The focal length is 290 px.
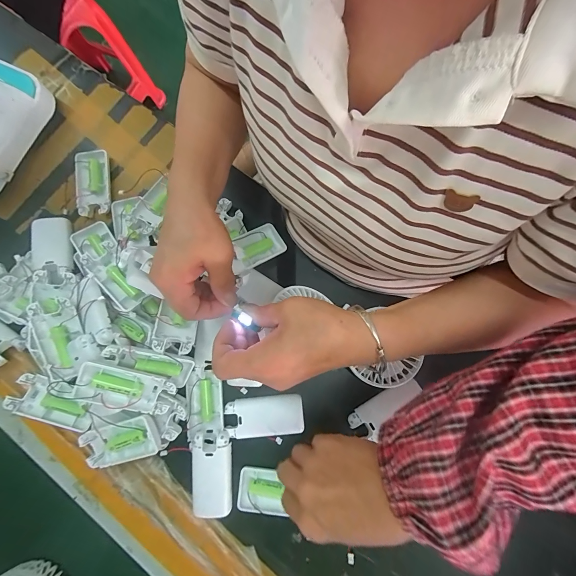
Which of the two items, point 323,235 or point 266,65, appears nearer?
point 266,65

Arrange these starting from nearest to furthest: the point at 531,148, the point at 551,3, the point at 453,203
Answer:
the point at 551,3 < the point at 531,148 < the point at 453,203

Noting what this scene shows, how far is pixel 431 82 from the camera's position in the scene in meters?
0.134

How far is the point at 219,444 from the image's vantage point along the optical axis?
33.2cm

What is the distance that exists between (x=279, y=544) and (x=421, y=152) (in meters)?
0.418

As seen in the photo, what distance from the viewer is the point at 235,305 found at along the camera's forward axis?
275 millimetres

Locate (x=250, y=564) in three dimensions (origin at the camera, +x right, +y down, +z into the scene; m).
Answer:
(-0.042, 0.309, 0.328)

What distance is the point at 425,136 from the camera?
165 mm

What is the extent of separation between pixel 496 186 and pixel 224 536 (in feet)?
1.400

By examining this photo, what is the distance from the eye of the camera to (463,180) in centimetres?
17.0

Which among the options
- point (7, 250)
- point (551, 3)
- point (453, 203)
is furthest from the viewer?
point (7, 250)

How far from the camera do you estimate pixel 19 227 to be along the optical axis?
42.1cm

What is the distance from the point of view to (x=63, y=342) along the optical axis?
0.333 meters

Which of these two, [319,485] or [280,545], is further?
[280,545]

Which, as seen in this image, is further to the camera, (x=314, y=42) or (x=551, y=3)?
(x=314, y=42)

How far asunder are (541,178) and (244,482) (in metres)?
0.382

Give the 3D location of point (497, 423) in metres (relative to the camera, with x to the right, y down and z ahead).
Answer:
(0.113, 0.073, 0.158)

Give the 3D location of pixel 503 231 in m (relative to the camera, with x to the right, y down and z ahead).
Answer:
(0.137, -0.036, 0.186)

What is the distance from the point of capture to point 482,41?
0.118 m

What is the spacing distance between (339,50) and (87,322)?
0.353 metres

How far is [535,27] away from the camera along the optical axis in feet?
0.363

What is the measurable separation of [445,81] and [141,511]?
0.460m

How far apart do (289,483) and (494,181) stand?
0.864ft
